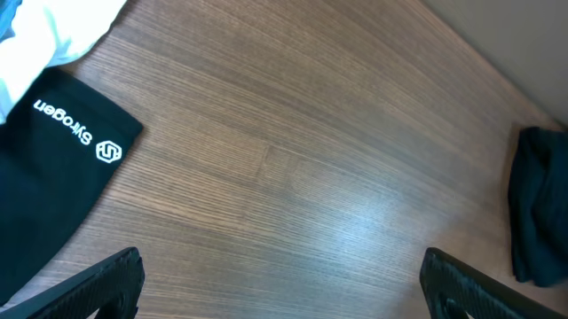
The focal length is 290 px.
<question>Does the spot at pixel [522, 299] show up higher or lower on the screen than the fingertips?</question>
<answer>The spot at pixel [522, 299] is lower in the 2D image.</answer>
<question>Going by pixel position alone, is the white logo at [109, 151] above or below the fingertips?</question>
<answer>In the 2D image, the white logo at [109, 151] is above the fingertips.</answer>
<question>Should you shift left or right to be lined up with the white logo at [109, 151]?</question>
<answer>left</answer>
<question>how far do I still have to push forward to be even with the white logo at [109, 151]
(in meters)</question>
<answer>Estimated 0.139 m.</answer>
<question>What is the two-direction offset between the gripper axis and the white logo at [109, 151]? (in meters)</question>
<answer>It's 0.140 m to the left and 0.022 m down in the gripper's frame.</answer>
